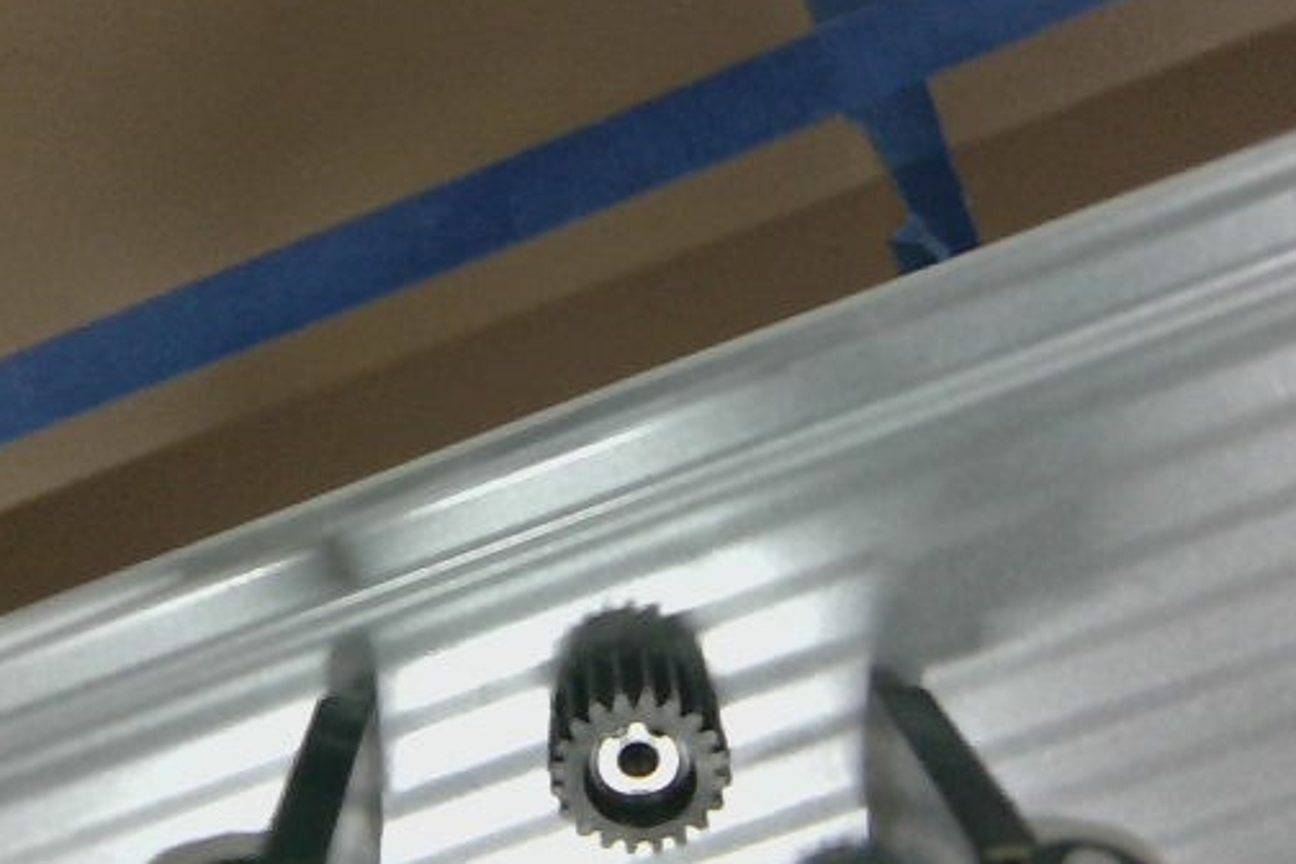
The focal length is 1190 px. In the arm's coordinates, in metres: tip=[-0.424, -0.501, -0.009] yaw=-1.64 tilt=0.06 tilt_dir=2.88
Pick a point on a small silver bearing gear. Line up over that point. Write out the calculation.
Small silver bearing gear: pixel (639, 744)
Spot straight below the gripper: (623, 758)
Gap right in the image ~ 0.000 m
Gap up in the image ~ 0.010 m
Image right, in the arm's axes = (cos(yaw), sin(yaw)) = (cos(-1.64), sin(-1.64)) = (-0.069, -0.998)
Image up, in the arm's axes = (-sin(yaw), cos(yaw)) = (0.998, -0.069)
Move = gap right * image right + gap up * image up = 0.000 * (-0.069, -0.998) + 0.010 * (0.998, -0.069) = (0.010, -0.001) m
Goal = tip + move = (-0.424, -0.501) + (0.010, -0.001) = (-0.414, -0.502) m
Length of the move = sqrt(0.010**2 + (-0.001)**2) = 0.010 m
Lined up already (within 0.02 m)? 0.010 < 0.02, so yes
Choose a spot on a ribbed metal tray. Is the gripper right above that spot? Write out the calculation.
Ribbed metal tray: pixel (1037, 474)
Spot straight below the gripper: (623, 758)
Gap right in the image ~ 0.048 m
Gap up in the image ~ 0.041 m
Image right, in the arm's axes = (cos(yaw), sin(yaw)) = (cos(-1.64), sin(-1.64)) = (-0.069, -0.998)
Image up, in the arm's axes = (-sin(yaw), cos(yaw)) = (0.998, -0.069)
Move = gap right * image right + gap up * image up = 0.048 * (-0.069, -0.998) + 0.041 * (0.998, -0.069) = (0.038, -0.051) m
Goal = tip + move = (-0.424, -0.501) + (0.038, -0.051) = (-0.386, -0.552) m
Length of the move = sqrt(0.038**2 + (-0.051)**2) = 0.064 m
Lined up (within 0.02 m)? 0.064 >= 0.02, so no
